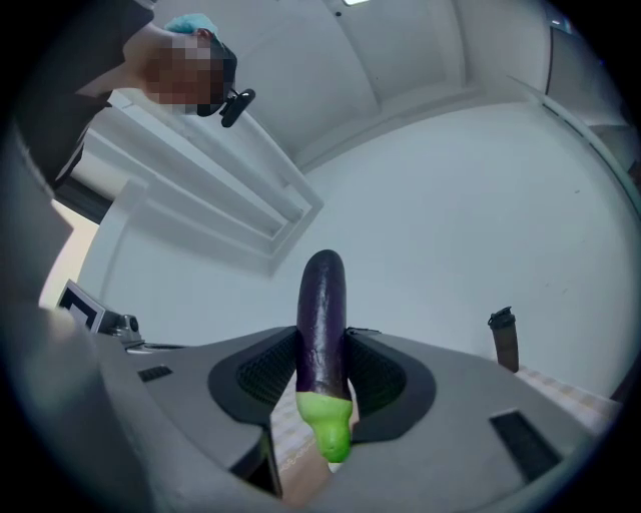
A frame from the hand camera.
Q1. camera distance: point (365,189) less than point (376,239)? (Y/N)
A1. N

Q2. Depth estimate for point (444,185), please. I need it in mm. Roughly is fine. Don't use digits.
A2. Six hundred seventy millimetres

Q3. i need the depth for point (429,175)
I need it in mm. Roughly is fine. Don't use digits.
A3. Seven hundred thirty-four millimetres

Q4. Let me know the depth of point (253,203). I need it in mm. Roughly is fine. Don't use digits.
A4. One thousand three millimetres

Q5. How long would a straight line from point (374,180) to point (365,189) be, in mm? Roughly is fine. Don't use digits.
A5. Ninety-two millimetres

